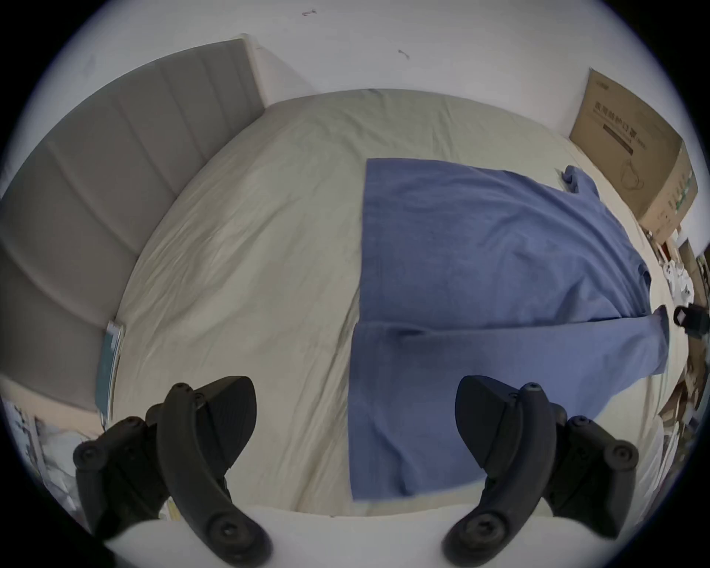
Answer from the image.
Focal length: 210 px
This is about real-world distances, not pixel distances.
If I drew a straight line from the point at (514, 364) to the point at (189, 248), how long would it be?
Around 429 millimetres
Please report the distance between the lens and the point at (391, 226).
Around 234 millimetres
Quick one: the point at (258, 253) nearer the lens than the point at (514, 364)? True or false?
False
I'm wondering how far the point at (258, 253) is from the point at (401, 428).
Around 232 millimetres
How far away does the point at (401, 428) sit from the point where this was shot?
Around 139 millimetres
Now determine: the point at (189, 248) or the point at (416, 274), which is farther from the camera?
The point at (189, 248)
